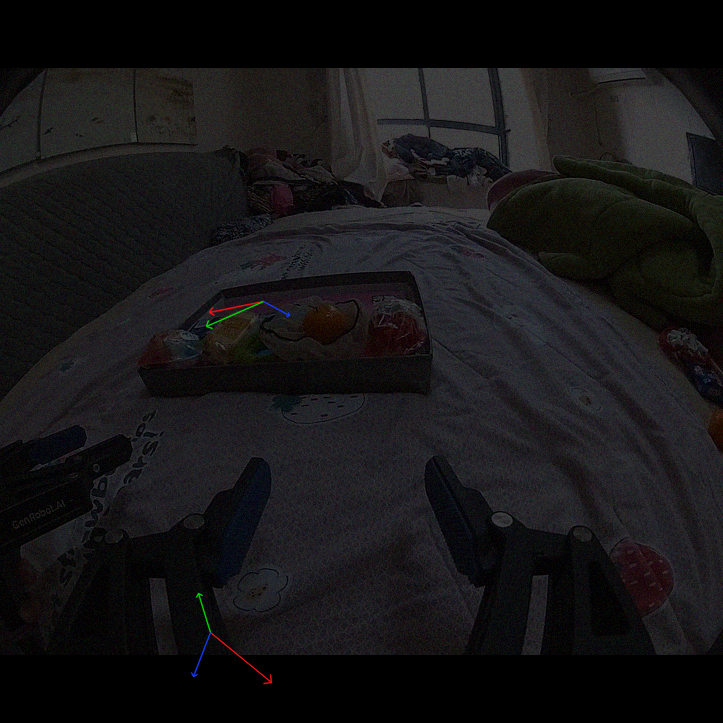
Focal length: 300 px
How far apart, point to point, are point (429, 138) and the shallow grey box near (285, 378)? 3.441 m
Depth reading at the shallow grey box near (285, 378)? 0.238 m
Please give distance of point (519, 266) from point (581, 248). 0.178 m
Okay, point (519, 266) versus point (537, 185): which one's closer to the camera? Point (519, 266)
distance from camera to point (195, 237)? 1.087 m
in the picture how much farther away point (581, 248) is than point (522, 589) 0.409 m
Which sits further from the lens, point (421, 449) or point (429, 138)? Point (429, 138)
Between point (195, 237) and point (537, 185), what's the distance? 1.293 m
